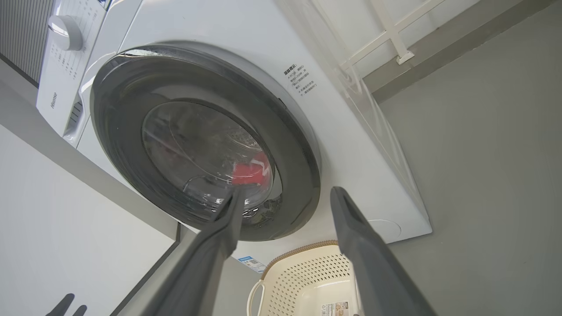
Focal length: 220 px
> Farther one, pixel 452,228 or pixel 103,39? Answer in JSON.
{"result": "pixel 452,228"}
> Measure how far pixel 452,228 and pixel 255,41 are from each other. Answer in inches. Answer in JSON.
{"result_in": 21.1}
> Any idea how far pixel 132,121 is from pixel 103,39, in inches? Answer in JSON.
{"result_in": 5.4}
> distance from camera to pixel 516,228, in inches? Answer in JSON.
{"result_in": 14.6}
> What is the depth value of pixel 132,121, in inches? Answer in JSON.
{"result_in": 15.5}
